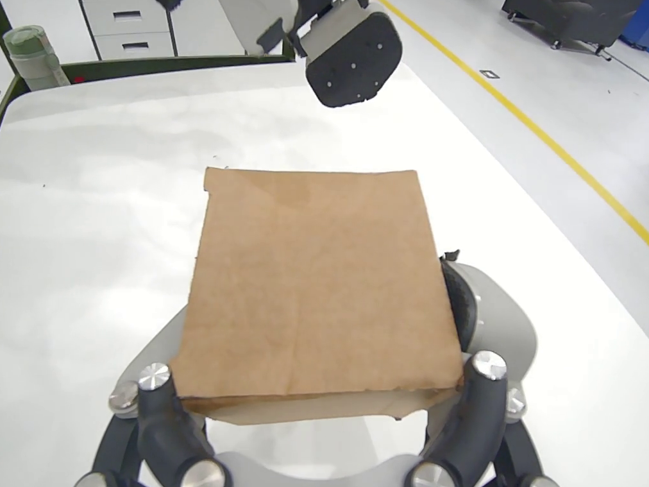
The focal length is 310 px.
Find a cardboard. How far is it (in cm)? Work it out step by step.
Pixel: (320, 307)
Edges: (190, 295), (448, 299)
Apparent size = √((448 − 190)² + (299 − 295)²) = 258 px
Actual size ≈ 7.5 cm
Distance = focal length × actual size / apparent size = 310 × 7.5 / 258 = 9.0 cm
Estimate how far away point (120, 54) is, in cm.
147.9
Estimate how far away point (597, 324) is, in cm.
28.1
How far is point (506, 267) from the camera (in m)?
0.31
